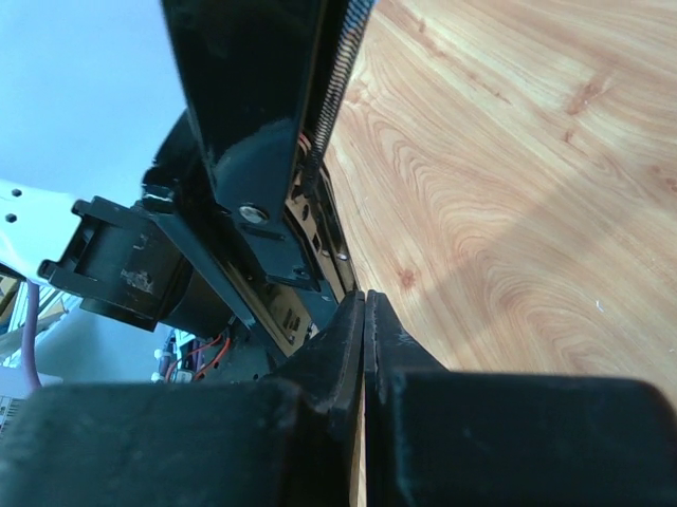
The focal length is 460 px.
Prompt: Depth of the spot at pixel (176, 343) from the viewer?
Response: 47 centimeters.

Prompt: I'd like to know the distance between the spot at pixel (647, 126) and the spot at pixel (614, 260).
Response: 9 centimeters.

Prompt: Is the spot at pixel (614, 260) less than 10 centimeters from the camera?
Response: No.

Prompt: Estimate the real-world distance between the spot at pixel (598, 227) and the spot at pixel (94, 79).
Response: 56 centimeters.

